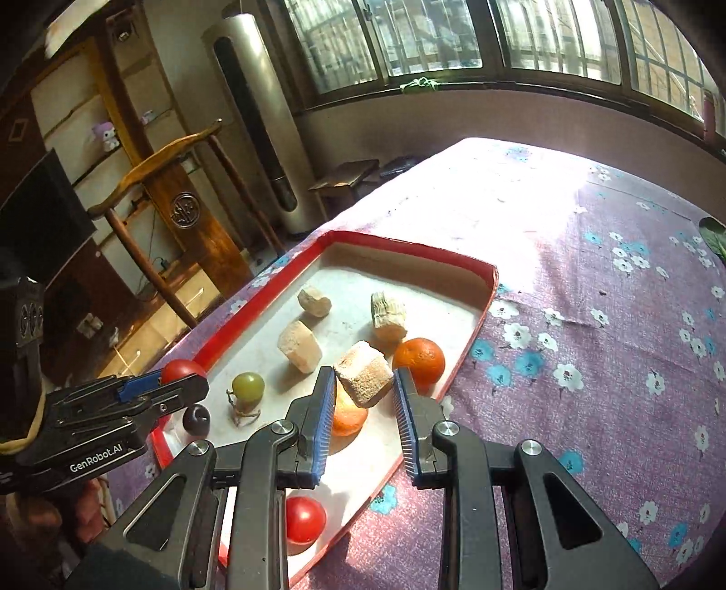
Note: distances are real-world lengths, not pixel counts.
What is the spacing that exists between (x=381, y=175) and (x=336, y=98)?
2.653ft

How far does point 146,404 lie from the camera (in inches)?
4.40

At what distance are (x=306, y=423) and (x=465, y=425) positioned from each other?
126 mm

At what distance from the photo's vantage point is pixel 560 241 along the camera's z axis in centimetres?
24.9

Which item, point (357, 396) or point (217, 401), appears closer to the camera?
point (357, 396)

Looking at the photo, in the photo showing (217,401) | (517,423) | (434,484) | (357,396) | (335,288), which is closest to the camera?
(434,484)

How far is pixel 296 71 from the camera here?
4.520ft

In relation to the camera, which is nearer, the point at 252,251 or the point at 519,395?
the point at 519,395

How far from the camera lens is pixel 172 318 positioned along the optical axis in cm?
136.3

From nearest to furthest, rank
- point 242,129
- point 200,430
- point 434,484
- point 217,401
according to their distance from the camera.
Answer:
1. point 434,484
2. point 200,430
3. point 217,401
4. point 242,129

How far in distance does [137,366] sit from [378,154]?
189.6 cm

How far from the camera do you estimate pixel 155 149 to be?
3.939 ft

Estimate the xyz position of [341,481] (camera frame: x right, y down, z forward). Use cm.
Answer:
(-1.2, 11.7, 15.6)

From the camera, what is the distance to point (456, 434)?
0.073 meters

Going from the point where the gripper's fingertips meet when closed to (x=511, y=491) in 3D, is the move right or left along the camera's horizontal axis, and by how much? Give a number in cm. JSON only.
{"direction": "right", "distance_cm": 4.2}

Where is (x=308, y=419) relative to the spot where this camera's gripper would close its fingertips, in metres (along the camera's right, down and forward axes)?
(-0.018, 0.001, -0.045)

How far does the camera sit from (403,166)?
120.3 cm

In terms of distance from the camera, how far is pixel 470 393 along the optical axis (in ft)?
0.579

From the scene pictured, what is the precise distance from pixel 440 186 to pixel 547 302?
263 mm

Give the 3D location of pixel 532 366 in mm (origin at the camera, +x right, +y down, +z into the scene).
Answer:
(126, 46, 173)

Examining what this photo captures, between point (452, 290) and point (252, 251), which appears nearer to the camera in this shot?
point (452, 290)

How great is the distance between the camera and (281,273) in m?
0.291

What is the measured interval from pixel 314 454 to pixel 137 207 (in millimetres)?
2031

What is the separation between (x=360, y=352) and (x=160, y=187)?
0.760 meters

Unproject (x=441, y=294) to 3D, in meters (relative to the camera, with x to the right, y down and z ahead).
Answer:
(0.073, -0.008, 0.245)

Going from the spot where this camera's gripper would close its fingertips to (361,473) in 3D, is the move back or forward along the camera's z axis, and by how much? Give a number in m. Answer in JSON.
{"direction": "forward", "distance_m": 0.028}

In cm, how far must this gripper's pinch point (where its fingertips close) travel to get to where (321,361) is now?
10.7
